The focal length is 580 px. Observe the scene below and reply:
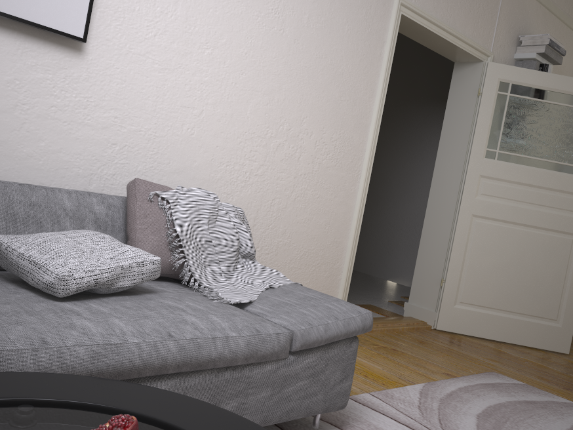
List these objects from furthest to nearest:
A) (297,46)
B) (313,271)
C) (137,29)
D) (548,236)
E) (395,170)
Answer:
(395,170), (548,236), (313,271), (297,46), (137,29)

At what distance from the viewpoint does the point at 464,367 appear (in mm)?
3622

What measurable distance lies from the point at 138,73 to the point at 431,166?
493 centimetres

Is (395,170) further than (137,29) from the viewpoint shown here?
Yes

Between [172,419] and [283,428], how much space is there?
1.20 meters

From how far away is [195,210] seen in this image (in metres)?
2.43

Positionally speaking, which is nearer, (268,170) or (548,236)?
(268,170)

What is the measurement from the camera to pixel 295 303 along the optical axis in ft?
7.28

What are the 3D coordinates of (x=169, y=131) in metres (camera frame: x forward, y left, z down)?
(2.84, 0.57, -0.41)

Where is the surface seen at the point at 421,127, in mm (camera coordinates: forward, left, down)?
(7141, -1673, -1087)

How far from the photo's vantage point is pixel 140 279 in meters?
1.96

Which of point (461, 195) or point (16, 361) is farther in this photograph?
point (461, 195)

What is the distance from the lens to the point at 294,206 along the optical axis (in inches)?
136

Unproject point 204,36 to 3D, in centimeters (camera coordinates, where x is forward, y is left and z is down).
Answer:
(288, 40, -88)

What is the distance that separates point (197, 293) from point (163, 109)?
1.03m

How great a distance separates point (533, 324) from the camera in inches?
179

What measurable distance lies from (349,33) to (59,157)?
189 centimetres

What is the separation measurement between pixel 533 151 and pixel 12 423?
435 centimetres

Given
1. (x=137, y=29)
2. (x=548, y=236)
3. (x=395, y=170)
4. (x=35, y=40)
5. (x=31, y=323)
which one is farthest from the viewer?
(x=395, y=170)

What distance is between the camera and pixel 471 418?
2673 mm

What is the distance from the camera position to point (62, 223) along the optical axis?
87.1 inches

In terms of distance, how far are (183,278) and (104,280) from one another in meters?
0.49

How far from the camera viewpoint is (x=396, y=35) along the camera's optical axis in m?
3.81
